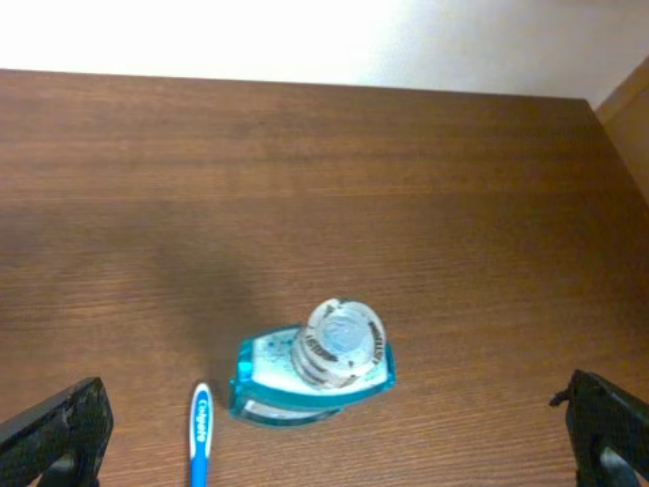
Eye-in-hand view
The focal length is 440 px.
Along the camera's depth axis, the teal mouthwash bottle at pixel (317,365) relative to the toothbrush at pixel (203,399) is closer.
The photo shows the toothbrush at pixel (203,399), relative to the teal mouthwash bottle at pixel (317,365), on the left.
